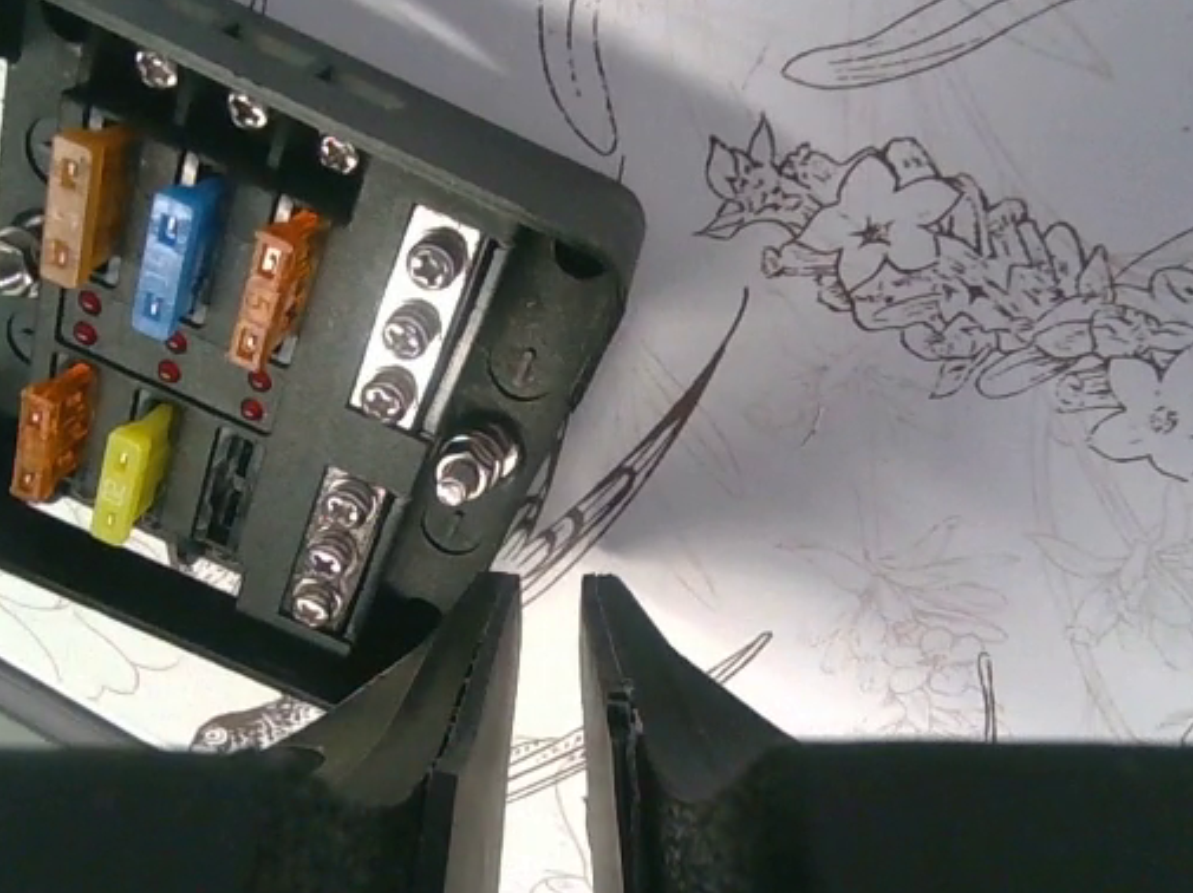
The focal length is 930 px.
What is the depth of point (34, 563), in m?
0.14
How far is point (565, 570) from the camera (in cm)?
16.5
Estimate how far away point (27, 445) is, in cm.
12.9
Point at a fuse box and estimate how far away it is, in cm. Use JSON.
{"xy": [249, 313], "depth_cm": 11.3}
